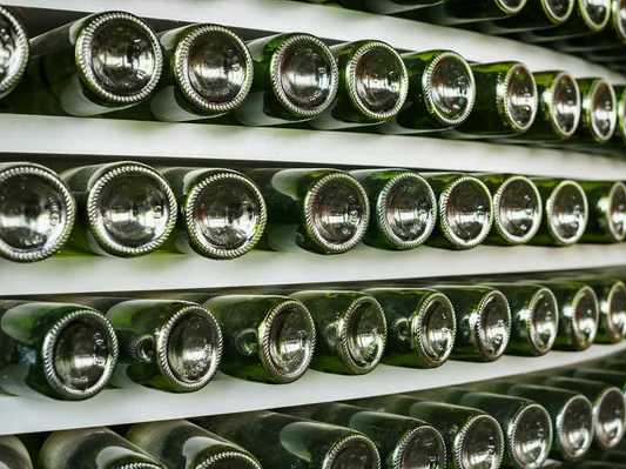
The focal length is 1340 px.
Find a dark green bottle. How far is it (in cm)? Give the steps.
Location: (91, 67)
Opposite edges: (12, 94), (160, 45)
Apparent span = √((160 − 12)² + (94 − 45)²) = 156 px
True span ≈ 13.3 cm
Distance from the camera = focal length × true span / apparent span = 1340 × 13.3 / 156 = 114.2 cm
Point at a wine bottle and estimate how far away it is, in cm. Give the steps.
Location: (345, 330)
Opposite edges: (322, 290), (370, 372)
Apparent span = √((370 − 322)² + (372 − 290)²) = 95 px
True span ≈ 8.9 cm
Distance from the camera = focal length × true span / apparent span = 1340 × 8.9 / 95 = 125.5 cm
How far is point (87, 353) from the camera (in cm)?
111.7
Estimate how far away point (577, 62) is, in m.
1.689
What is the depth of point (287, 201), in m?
1.253
